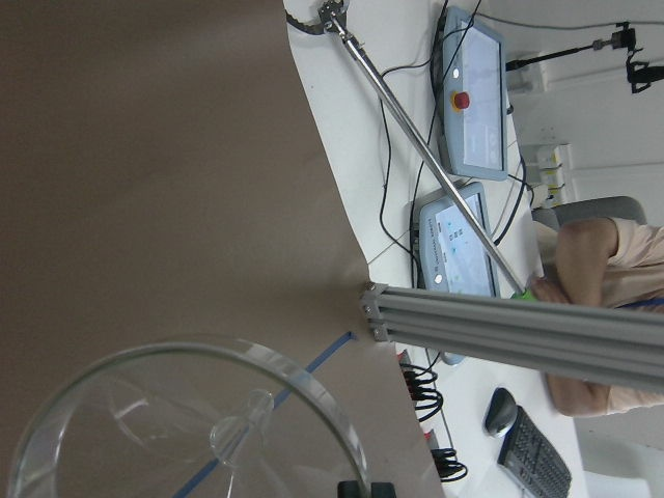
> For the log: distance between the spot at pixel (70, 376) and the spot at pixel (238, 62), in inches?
11.6 in.
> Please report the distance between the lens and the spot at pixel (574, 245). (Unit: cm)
114.5 cm.
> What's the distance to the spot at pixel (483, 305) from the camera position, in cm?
46.3 cm.
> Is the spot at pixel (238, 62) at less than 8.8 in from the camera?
No.
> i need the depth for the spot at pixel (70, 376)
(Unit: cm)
34.3 cm.
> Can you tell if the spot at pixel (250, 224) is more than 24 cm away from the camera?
Yes.
